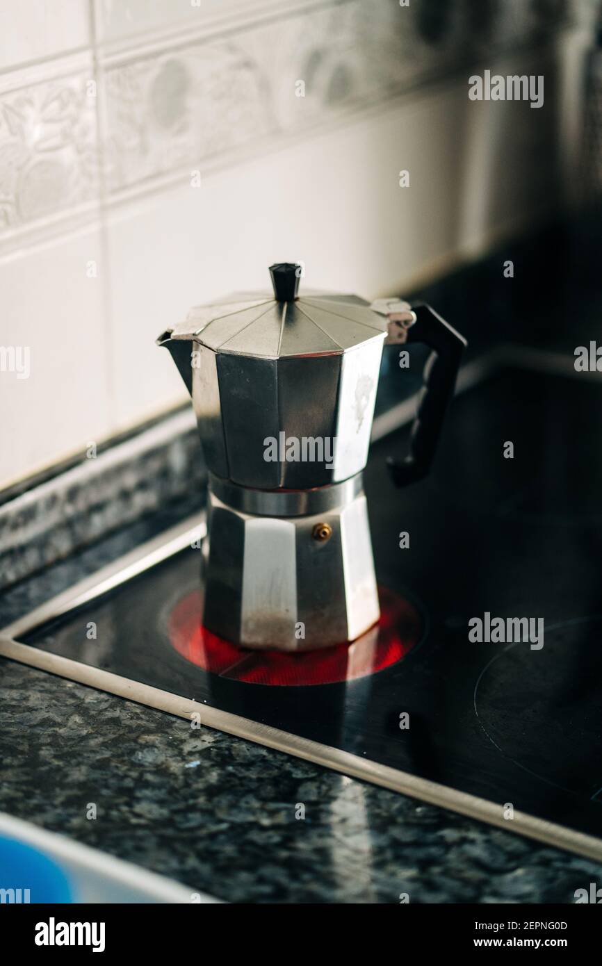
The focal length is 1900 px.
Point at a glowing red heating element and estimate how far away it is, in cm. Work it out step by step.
Location: (302, 661)
Edge pixels: (178, 652), (418, 643)
Apparent size = √((418 − 178)² + (652 − 643)²) = 240 px
Physical size ≈ 13.6 cm
Distance = focal length × physical size / apparent size = 1900 × 13.6 / 240 = 107.7 cm
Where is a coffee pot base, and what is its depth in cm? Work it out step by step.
Location: (290, 569)
Edge pixels: (205, 571), (373, 565)
Apparent size = √((373 − 205)² + (571 − 565)²) = 168 px
Physical size ≈ 9.5 cm
Distance = focal length × physical size / apparent size = 1900 × 9.5 / 168 = 107.4 cm
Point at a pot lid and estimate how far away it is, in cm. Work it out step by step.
Location: (283, 321)
Edge pixels: (171, 332), (384, 319)
Apparent size = √((384 − 171)² + (332 − 319)²) = 213 px
Physical size ≈ 11.6 cm
Distance = focal length × physical size / apparent size = 1900 × 11.6 / 213 = 103.5 cm
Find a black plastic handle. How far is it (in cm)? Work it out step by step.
Location: (429, 393)
Edge pixels: (413, 481), (443, 319)
Apparent size = √((443 − 413)² + (481 − 319)²) = 165 px
Physical size ≈ 9.6 cm
Distance = focal length × physical size / apparent size = 1900 × 9.6 / 165 = 110.5 cm
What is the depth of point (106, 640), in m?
1.091
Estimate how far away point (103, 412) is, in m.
1.197
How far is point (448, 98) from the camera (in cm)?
144.9
